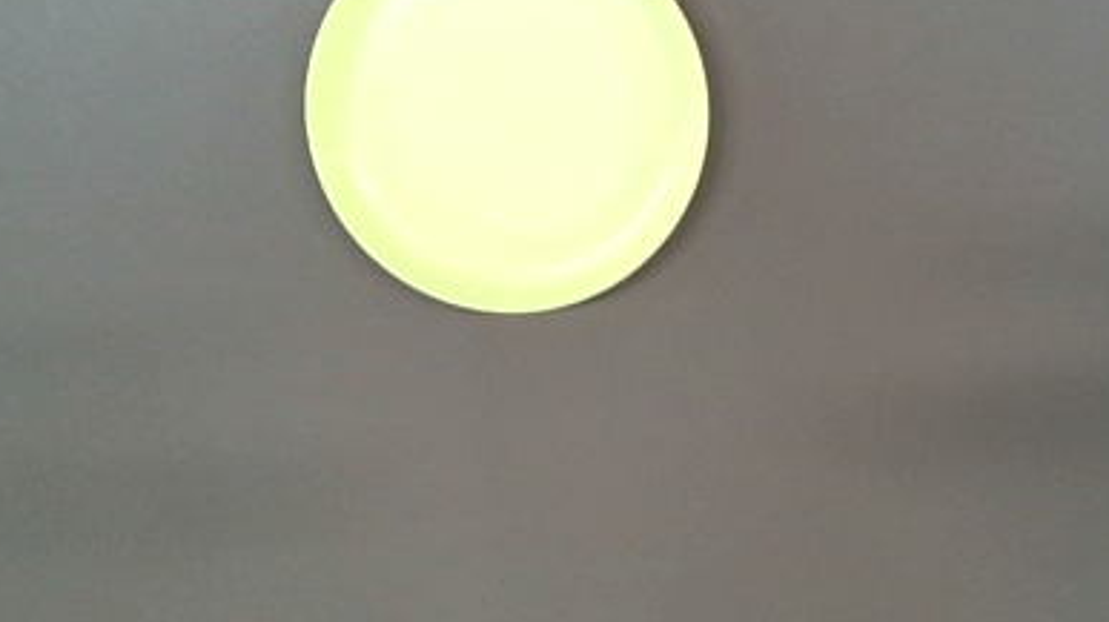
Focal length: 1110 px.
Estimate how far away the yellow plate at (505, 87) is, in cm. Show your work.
Real size ≈ 18.5 cm
Opposite edges: (308, 108), (706, 108)
Size in the image = 706 - 308 = 398 px
Depth = focal length × real size / size in the image = 1110 × 18.5 / 398 = 51.6 cm
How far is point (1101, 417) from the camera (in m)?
0.544
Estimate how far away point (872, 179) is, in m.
0.525
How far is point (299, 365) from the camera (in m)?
0.556
